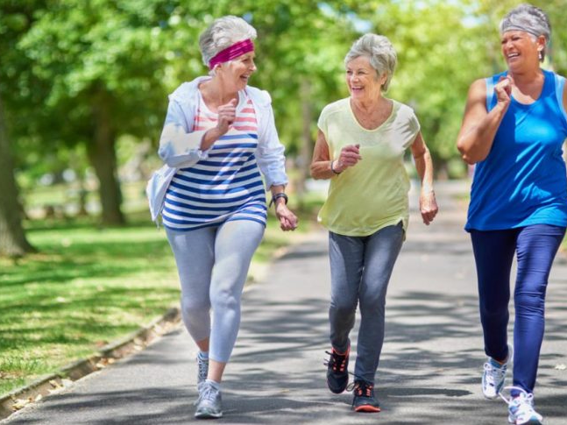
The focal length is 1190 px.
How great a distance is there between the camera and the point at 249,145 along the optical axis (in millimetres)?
5929

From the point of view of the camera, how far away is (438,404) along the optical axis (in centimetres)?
624

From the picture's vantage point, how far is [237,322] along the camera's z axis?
5.93m

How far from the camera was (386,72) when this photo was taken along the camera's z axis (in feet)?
19.8

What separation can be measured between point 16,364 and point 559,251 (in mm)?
12433

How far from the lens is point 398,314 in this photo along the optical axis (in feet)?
35.0

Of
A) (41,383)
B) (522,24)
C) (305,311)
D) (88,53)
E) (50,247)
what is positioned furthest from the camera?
(88,53)

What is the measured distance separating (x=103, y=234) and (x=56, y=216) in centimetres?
1616

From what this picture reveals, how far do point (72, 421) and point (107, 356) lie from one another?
252 centimetres

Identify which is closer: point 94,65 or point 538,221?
point 538,221

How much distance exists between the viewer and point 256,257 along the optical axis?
18.2 meters

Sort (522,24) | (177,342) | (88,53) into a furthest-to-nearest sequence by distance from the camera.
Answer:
(88,53) → (177,342) → (522,24)

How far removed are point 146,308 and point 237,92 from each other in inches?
217

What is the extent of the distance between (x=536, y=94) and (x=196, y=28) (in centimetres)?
1607

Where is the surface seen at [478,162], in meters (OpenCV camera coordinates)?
(0.96, -0.24, 5.80)

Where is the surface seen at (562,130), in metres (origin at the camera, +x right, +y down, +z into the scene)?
(1.35, -0.40, 5.71)

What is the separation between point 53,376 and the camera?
7439 mm

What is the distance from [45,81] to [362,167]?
23.7 meters

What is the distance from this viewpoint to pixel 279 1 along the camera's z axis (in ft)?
71.0

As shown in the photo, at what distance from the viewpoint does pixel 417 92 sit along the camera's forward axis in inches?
2087

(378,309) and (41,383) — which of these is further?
(41,383)

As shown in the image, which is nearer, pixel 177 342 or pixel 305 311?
pixel 177 342

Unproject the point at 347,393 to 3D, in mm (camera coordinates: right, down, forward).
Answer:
(361, 1025, 6698)
